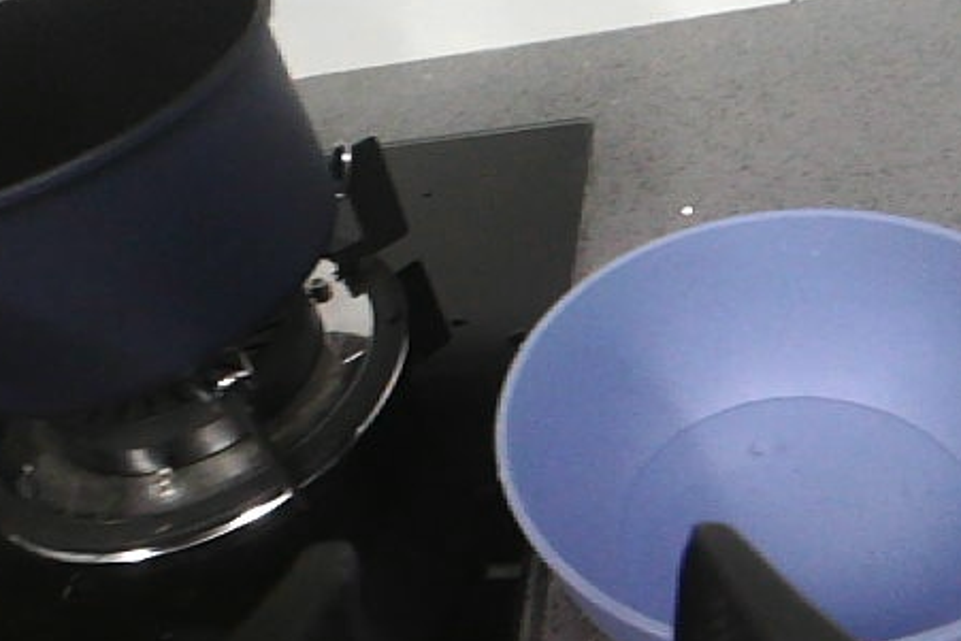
1. Which side, left or right, should the arm veer to deliberately nudge the pot at (84, 186)?
left
2. Is the lighter blue bowl at (866, 390)'s pixel x-coordinate greater than half the image width?
yes
